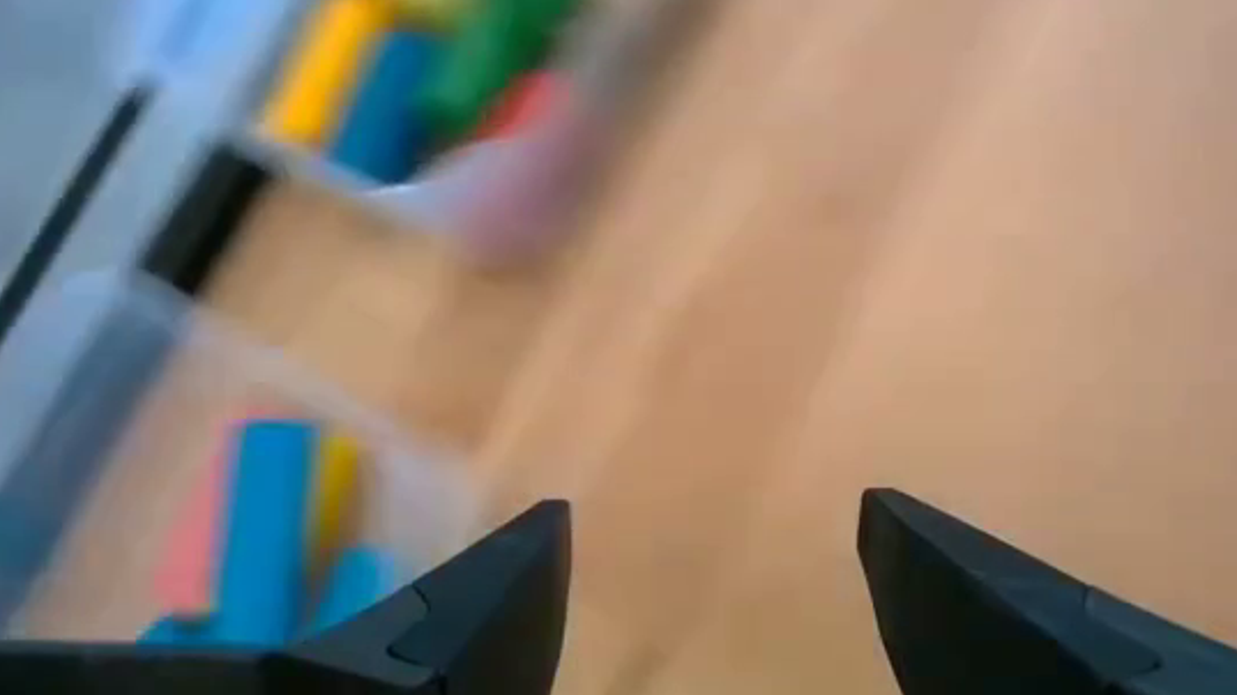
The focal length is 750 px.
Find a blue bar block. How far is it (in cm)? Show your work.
Pixel: (263, 560)
Edges: (225, 528), (305, 538)
Span in pixels = √((305 - 225)² + (538 - 528)²) = 81 px
Actual span ≈ 2.7 cm
Distance = focal length × actual span / span in pixels = 750 × 2.7 / 81 = 25.0 cm
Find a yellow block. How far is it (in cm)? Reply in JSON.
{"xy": [351, 14], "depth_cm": 28.6}
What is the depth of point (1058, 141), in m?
0.25
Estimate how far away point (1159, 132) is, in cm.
24.4
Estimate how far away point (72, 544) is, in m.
0.30
